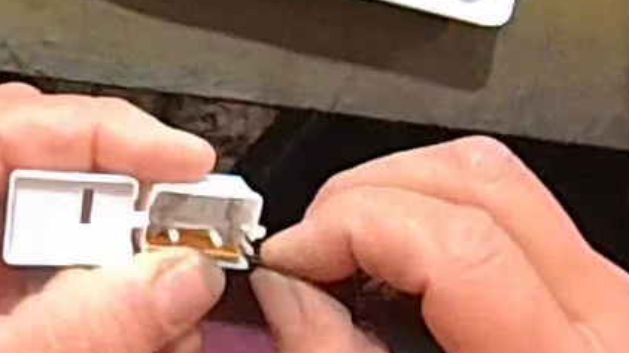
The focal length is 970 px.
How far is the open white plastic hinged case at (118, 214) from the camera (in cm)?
21.2
